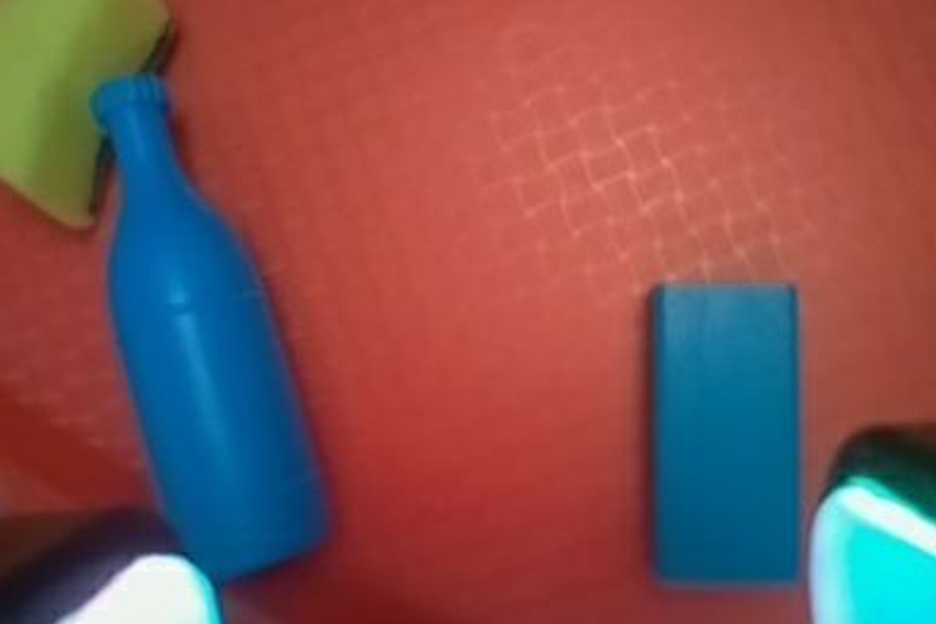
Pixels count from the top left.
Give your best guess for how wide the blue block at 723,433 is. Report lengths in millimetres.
31 millimetres.
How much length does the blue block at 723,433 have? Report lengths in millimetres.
64 millimetres.
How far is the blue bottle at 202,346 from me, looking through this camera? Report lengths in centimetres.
16.4 centimetres.
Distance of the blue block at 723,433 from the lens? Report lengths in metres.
0.169 metres.
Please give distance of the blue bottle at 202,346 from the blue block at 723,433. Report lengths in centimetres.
11.1 centimetres.
